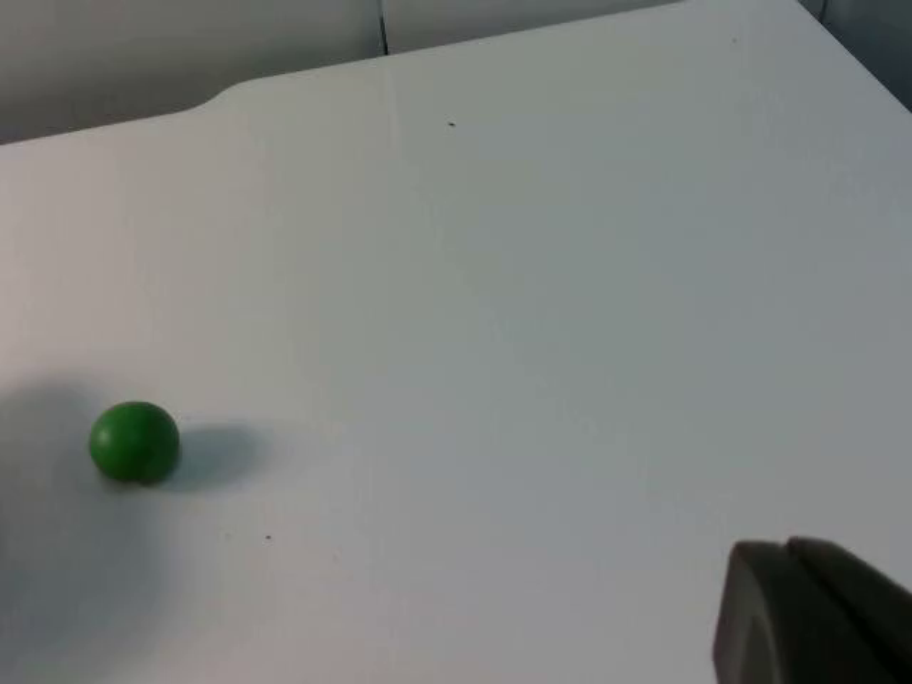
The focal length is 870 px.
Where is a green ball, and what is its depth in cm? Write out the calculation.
Pixel: (134, 441)
Opposite edges: (134, 402), (134, 480)
Apparent span = 480 - 402 = 78 px
Actual span ≈ 4.1 cm
Depth = focal length × actual span / apparent span = 870 × 4.1 / 78 = 45.7 cm
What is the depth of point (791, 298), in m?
0.53
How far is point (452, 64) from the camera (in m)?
0.73
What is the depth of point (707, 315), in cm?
52.1
